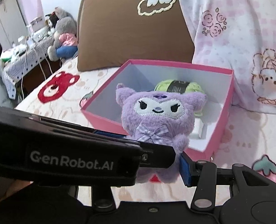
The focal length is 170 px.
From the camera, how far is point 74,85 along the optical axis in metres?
0.699

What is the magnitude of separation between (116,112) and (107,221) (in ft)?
1.381

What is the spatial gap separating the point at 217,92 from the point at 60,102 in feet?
1.882

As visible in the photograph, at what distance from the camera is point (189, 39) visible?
44.2cm

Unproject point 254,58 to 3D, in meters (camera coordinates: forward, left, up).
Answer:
(0.287, -0.250, 0.121)

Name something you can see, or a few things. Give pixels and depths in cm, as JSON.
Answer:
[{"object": "brown pillow", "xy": [136, 26], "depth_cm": 52.9}]

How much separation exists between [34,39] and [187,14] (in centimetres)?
140.0

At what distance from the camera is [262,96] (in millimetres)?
308

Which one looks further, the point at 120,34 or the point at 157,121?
the point at 120,34

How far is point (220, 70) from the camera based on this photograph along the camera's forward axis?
1.048 ft

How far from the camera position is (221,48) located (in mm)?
347

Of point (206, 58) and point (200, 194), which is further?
point (206, 58)

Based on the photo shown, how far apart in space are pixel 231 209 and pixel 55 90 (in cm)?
80.2

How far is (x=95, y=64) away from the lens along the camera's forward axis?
705 millimetres

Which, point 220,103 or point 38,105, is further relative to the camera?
point 38,105

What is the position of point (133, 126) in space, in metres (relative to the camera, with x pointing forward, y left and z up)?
(0.144, 0.004, -0.012)

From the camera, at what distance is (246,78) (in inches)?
12.34

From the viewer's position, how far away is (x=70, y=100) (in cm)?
62.7
